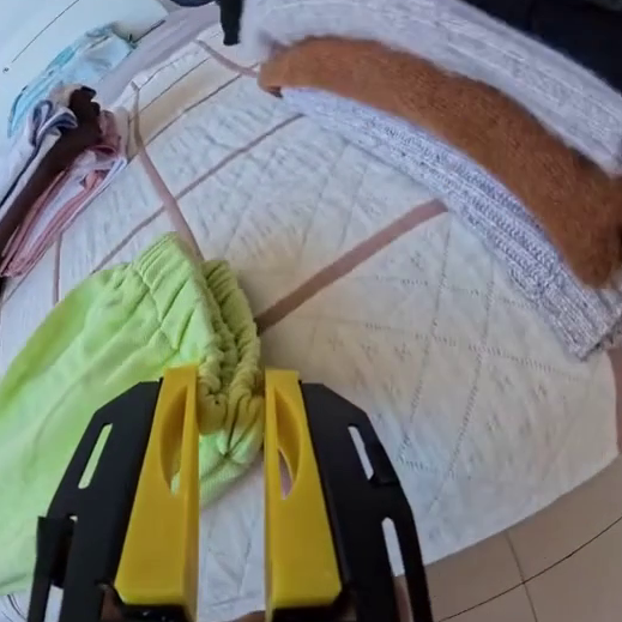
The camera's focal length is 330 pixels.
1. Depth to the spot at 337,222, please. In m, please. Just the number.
0.228
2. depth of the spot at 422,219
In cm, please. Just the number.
20.4
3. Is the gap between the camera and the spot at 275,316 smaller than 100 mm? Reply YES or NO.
NO
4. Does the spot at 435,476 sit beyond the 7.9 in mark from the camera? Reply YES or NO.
NO
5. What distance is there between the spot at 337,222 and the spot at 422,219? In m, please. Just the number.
0.055
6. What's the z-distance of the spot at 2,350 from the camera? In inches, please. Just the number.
14.6
